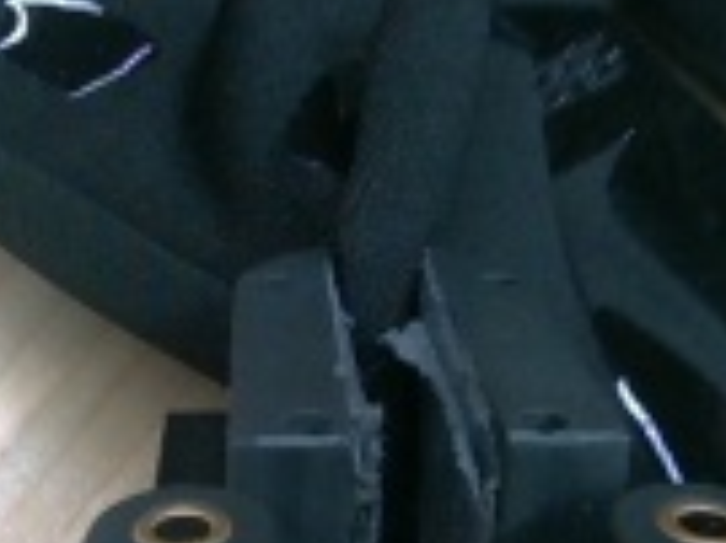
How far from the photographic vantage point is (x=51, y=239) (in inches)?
4.64

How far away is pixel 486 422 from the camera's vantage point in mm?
83

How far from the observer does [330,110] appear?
14.9 cm

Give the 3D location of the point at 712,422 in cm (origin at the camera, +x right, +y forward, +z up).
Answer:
(4.2, 14.4, -1.9)

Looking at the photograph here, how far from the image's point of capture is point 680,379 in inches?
5.79

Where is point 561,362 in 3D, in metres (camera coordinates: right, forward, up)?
(0.015, 0.089, -0.007)

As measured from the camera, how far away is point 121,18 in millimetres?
151

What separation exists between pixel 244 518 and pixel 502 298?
35 mm

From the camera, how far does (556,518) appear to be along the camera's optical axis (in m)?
0.079

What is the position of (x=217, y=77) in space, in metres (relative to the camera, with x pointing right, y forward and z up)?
(-0.018, 0.147, 0.024)

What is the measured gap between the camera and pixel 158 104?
144mm

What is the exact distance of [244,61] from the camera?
149 mm

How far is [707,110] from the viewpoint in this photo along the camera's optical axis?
175mm
